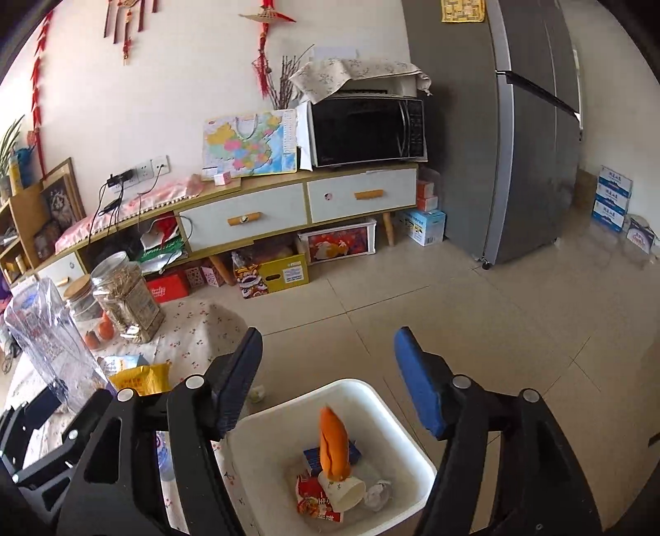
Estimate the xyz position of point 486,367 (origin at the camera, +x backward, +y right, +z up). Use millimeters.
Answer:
(-581, 441, -276)

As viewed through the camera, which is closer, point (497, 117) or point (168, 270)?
point (497, 117)

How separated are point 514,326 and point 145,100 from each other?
1.70m

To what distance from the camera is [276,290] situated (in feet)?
3.14

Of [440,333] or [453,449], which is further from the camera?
[440,333]

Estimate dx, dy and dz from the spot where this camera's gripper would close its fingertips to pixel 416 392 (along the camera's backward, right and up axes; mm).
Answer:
(47, 31, -9)

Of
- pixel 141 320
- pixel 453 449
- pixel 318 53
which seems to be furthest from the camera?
pixel 318 53

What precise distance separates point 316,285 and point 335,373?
40.4 cm

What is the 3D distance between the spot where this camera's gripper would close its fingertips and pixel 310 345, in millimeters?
635

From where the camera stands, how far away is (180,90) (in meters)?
0.74

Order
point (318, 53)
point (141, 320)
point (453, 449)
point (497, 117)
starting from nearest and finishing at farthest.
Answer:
point (453, 449) < point (141, 320) < point (497, 117) < point (318, 53)

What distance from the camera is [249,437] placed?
0.29m

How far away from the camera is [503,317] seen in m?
0.72

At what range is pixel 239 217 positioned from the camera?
0.85m

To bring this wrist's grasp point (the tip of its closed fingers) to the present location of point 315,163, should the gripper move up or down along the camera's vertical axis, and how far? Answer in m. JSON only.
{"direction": "up", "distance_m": 0.391}

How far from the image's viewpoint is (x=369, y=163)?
91.5cm

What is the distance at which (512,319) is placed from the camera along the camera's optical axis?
0.70m

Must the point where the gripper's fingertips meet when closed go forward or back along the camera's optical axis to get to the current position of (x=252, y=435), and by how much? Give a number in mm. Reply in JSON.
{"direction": "forward", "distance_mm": 170}

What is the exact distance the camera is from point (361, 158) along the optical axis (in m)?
0.84

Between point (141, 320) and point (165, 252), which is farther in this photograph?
point (165, 252)

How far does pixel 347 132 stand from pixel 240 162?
1.475 ft

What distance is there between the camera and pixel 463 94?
28.48 inches

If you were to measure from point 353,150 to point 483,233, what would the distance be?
2.028ft

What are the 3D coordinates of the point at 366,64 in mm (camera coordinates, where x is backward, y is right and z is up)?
(-628, 120, 669)

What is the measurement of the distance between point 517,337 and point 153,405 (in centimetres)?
89.5

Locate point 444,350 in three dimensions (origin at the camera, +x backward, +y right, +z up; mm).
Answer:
(-660, 333, -235)

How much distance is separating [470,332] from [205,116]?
1.30 meters
